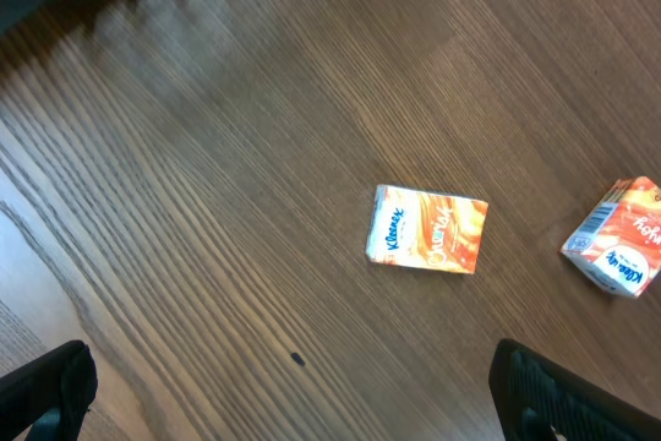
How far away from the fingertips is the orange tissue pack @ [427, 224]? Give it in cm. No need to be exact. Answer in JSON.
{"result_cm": 19}
